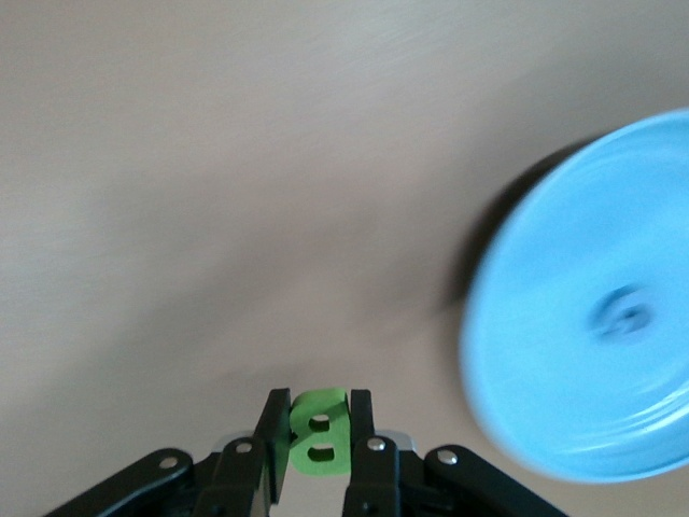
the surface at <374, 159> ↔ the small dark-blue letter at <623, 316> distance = 159 millimetres
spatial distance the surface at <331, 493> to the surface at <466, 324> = 130 millimetres
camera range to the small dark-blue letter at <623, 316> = 223 millimetres
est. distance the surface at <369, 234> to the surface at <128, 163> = 114 millimetres
